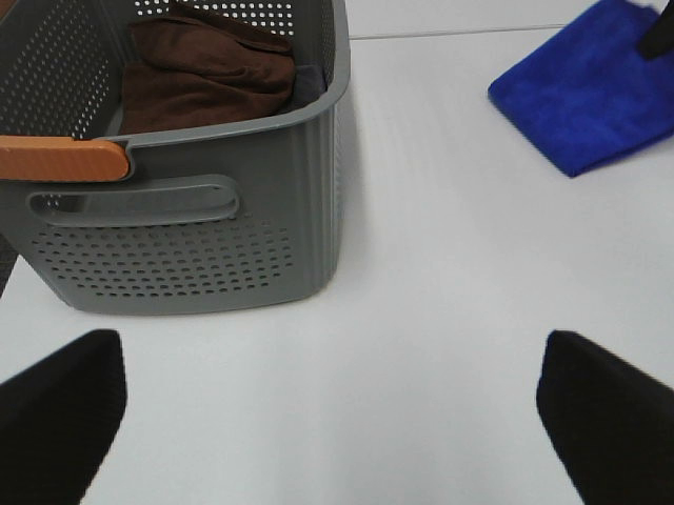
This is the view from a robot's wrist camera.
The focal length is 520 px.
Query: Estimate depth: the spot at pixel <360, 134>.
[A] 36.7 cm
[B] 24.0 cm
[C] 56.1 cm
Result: [C]
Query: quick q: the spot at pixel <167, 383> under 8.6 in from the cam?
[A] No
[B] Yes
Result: [A]
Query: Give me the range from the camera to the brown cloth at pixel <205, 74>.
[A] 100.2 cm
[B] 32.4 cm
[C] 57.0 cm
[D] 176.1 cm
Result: [C]
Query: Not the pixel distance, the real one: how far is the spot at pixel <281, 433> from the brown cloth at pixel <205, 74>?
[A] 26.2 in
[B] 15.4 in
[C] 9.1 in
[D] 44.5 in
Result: [B]
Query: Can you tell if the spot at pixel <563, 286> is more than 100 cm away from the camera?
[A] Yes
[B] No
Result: [B]
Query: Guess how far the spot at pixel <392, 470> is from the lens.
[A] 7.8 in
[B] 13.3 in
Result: [B]
